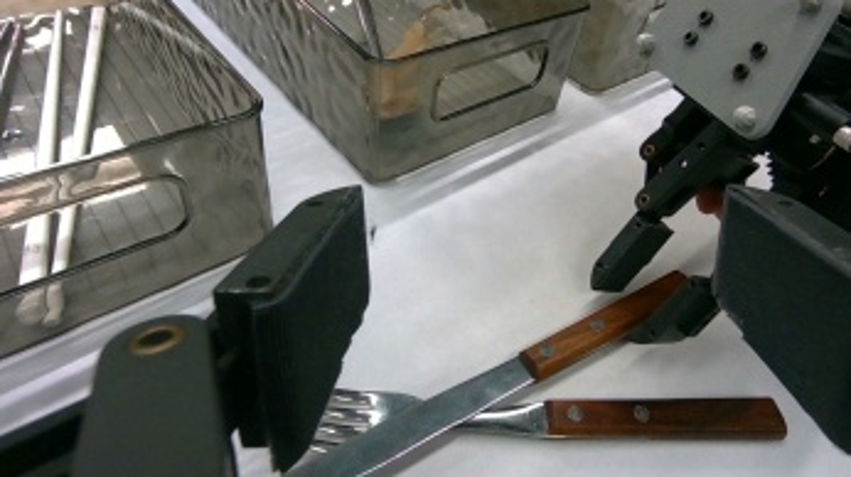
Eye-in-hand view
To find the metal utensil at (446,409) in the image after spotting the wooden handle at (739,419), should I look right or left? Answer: left
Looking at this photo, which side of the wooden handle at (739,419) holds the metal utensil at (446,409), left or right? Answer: left
